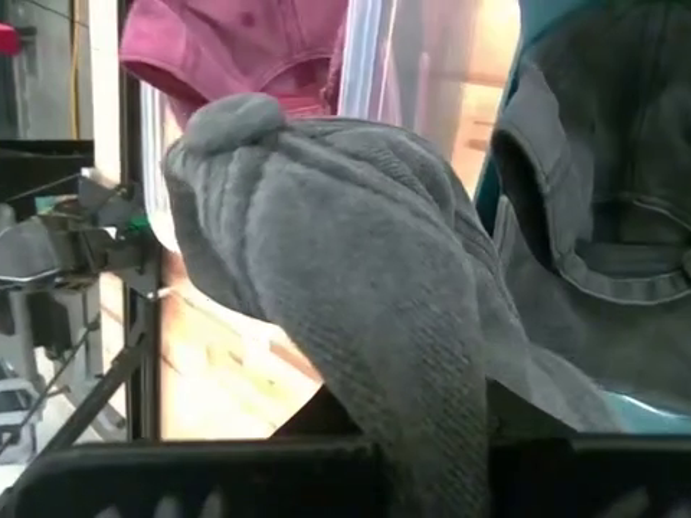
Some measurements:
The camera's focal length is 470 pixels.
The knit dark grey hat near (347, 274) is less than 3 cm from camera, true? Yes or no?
no
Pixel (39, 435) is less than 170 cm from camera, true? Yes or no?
no
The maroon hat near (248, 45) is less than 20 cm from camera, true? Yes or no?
no
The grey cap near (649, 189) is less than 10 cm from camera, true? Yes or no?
no
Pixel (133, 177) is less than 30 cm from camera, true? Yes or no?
no
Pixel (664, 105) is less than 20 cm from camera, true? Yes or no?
no
